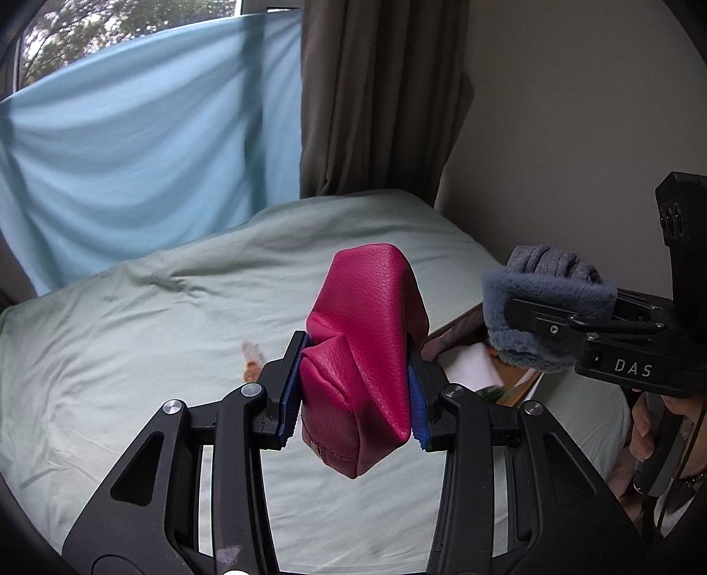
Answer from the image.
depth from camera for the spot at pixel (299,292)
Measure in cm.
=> roughly 56.3 centimeters
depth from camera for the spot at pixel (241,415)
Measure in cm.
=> roughly 6.3 centimeters
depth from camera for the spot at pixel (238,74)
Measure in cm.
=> roughly 60.8 centimeters
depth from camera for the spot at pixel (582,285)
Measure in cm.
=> roughly 11.6 centimeters
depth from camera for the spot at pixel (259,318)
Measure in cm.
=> roughly 50.5 centimeters
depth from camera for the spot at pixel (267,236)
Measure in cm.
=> roughly 62.4 centimeters
